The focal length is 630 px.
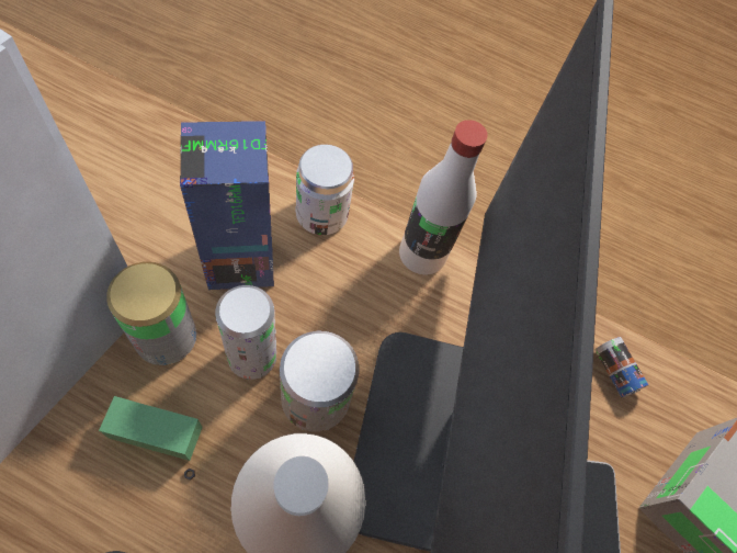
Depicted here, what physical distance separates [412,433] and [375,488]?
69 mm

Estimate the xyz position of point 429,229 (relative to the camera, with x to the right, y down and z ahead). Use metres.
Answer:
(0.065, -0.050, 0.674)

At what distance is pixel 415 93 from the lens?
1772mm

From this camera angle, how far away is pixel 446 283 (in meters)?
0.762

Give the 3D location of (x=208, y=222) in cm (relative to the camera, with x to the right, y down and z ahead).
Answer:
(-14.9, -5.1, 59.2)

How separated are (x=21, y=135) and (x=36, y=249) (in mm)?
109

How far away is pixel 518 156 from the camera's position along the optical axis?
60.7 cm

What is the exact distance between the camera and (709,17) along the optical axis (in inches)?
81.23

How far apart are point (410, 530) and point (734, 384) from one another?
430 millimetres

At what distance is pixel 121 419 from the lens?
24.23 inches

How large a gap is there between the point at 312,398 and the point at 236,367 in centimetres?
11.8

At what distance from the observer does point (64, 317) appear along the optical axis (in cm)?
57.1

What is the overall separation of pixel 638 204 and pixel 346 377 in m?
1.368

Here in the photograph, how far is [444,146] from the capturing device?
170.1 cm

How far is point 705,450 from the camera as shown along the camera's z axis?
0.645 metres

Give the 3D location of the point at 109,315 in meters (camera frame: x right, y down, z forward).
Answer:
(-0.263, 0.039, 0.641)

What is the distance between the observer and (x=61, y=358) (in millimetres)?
608
